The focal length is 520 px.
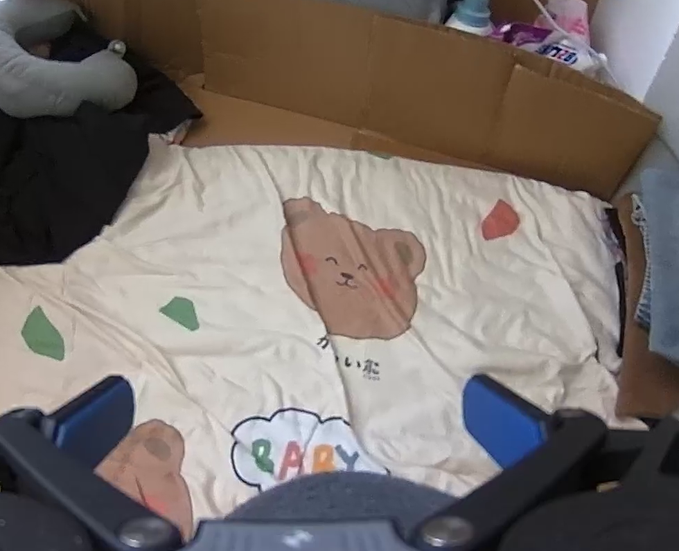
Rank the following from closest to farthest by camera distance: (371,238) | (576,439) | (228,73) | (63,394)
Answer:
1. (576,439)
2. (63,394)
3. (371,238)
4. (228,73)

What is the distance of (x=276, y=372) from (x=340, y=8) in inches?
19.88

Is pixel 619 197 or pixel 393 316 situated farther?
pixel 619 197

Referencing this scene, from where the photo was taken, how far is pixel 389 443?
534mm

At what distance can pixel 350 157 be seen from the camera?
75.5cm

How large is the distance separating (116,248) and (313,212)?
0.272 metres

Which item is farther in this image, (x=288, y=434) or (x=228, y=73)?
(x=228, y=73)

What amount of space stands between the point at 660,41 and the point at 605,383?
47.1cm

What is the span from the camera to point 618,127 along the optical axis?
0.625 meters

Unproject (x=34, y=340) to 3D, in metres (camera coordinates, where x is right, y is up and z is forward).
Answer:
(-0.377, -0.085, 0.549)

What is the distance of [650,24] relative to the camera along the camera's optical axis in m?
0.577

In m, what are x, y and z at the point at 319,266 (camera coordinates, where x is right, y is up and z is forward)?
(-0.025, 0.012, 0.650)

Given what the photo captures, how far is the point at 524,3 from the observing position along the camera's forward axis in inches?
29.87

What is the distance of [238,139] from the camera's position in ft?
2.579

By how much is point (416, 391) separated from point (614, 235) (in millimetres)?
379

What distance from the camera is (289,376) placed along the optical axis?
57.0 centimetres

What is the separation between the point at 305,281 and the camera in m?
0.637

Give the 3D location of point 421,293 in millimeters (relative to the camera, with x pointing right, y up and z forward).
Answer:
(104, -24, 641)

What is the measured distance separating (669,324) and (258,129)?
0.668 m

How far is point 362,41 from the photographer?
2.259 ft

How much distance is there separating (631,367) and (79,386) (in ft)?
2.186

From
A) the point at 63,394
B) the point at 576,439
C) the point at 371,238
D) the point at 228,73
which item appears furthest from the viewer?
the point at 228,73

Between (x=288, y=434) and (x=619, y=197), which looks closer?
(x=288, y=434)
